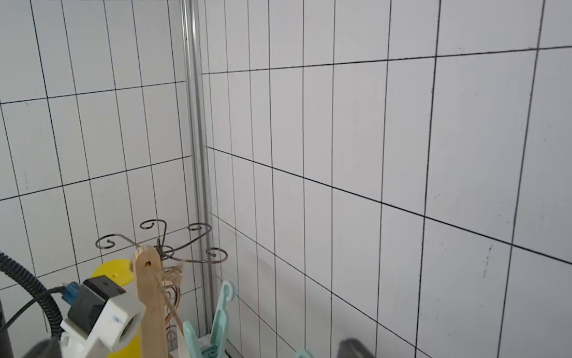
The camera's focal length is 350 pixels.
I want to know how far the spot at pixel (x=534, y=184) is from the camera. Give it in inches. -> Maybe 14.1 inches.
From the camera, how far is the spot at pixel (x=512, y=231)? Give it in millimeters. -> It's roughly 378 millimeters from the lens.
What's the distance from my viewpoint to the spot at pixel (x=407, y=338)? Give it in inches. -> Approximately 19.5 inches.
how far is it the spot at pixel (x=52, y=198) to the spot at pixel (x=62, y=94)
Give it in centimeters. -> About 19.8 centimeters apart.
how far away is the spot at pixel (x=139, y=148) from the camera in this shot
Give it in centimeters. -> Approximately 72.2 centimeters.
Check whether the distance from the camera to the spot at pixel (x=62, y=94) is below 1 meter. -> yes
